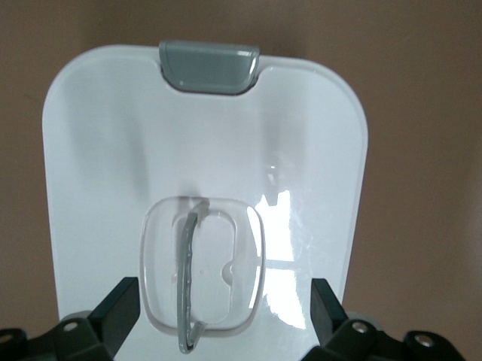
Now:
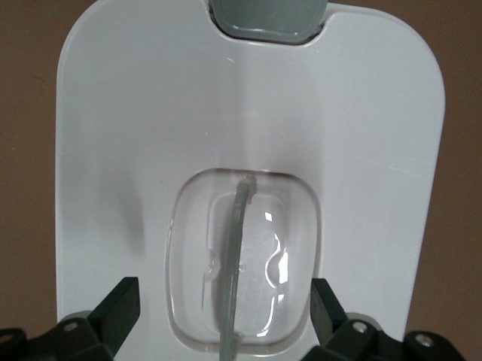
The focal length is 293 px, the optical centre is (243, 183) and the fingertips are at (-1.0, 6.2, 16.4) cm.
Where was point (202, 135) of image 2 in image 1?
[163, 171]
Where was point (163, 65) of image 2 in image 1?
[126, 115]
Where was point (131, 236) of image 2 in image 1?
[112, 248]
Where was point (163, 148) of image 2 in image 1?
[132, 181]
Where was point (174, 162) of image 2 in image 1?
[141, 191]
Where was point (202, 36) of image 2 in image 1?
[155, 91]
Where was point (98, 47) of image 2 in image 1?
[73, 102]
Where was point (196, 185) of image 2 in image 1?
[161, 208]
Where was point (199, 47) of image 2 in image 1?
[155, 99]
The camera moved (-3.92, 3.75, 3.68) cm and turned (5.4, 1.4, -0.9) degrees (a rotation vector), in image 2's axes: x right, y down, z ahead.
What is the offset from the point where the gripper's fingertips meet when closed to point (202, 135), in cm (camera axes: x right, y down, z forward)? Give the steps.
In image 1: (163, 171)
Lens distortion: small
Without the rotation = (163, 171) rotated by (-5.4, -1.4, 0.9) degrees = (155, 197)
Shift in y = 197 - 135 = 62 px
Pixels from centre = 197 - 183 = 14 px
Depth = (focal length × move down - pixels from centre × move ahead) / shift = (293 × 3.75 - 14 × 3.68) / 62 = (1098.75 - 51.52) / 62 = 1047.23 / 62 = 16.9 cm
Right of the camera = (x - centre x) × depth / focal length = (202 - 243) × 16.9 / 293 = -2.4 cm
Down from the camera = (y - centre y) × depth / focal length = (135 - 183) × 16.9 / 293 = -2.8 cm
Offset = (right, down, depth) - fingertips = (-2.4, -2.8, 16.9) - (-1.0, 6.2, 16.4) = (-1.4, -9.0, 0.5) cm
Between the fingers? no
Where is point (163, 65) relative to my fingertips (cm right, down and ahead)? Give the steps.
In image 1: (126, 115)
Lens distortion: small
Without the rotation = (126, 115) rotated by (-5.4, -1.4, 0.9) degrees = (121, 141)
Shift in y = 141 - 65 = 76 px
Pixels from centre = 141 - 183 = -42 px
Depth = (focal length × move down - pixels from centre × move ahead) / shift = (293 × 3.75 - (-42) × 3.68) / 76 = (1098.75 - (-154.56)) / 76 = 1253.31 / 76 = 16.5 cm
Right of the camera = (x - centre x) × depth / focal length = (163 - 243) × 16.5 / 293 = -4.5 cm
Down from the camera = (y - centre y) × depth / focal length = (65 - 183) × 16.5 / 293 = -6.6 cm
Offset = (right, down, depth) - fingertips = (-4.5, -6.6, 16.5) - (-1.0, 6.2, 16.4) = (-3.5, -12.8, 0.1) cm
Between the fingers? no
